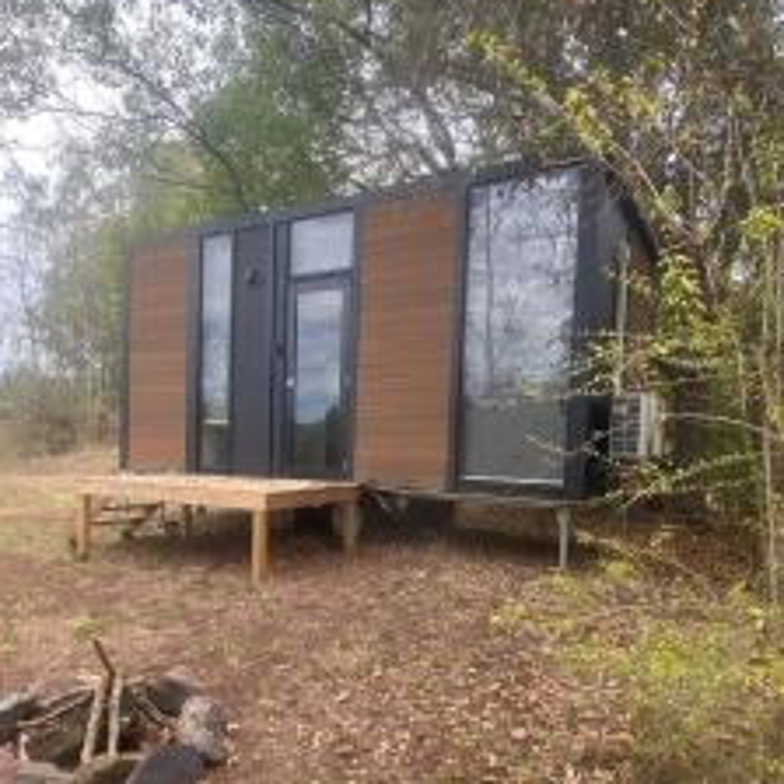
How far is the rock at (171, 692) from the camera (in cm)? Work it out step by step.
Endpoints: (144, 676), (178, 716)
Physical span ≈ 21.8 cm
Apparent span = √((178 - 144)² + (716 - 676)²) = 52 px
Focal length ≈ 870 px
Distance from the camera = focal length · physical span / apparent span = 870 · 21.8 / 52 = 364.7 cm
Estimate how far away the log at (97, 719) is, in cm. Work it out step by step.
Endpoints: (105, 674), (84, 766)
Physical span ≈ 36.3 cm
Apparent span = √((105 - 84)² + (766 - 674)²) = 94 px
Distance from the camera = focal length · physical span / apparent span = 870 · 36.3 / 94 = 336.0 cm
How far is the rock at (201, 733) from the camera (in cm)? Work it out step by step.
Endpoints: (208, 696), (208, 764)
Physical span ≈ 26.0 cm
Apparent span = 764 - 696 = 68 px
Distance from the camera = focal length · physical span / apparent span = 870 · 26.0 / 68 = 332.6 cm
